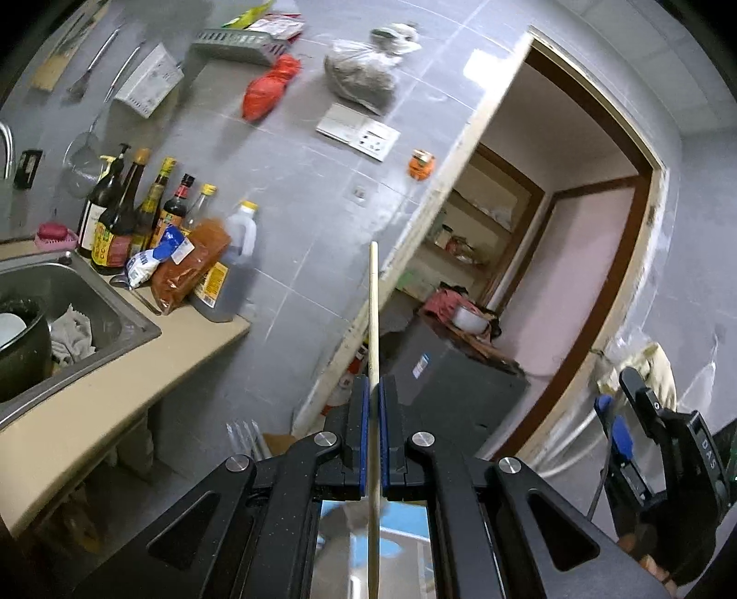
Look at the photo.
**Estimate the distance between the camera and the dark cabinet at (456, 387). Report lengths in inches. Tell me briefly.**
I'd say 42.3 inches.

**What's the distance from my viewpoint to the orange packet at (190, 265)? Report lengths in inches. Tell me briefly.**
It's about 18.2 inches away.

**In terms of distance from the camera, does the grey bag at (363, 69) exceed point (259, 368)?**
no

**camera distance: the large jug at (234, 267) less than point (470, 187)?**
yes

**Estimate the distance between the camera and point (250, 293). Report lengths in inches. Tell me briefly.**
It's roughly 24.2 inches from the lens.

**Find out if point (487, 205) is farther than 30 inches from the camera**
yes

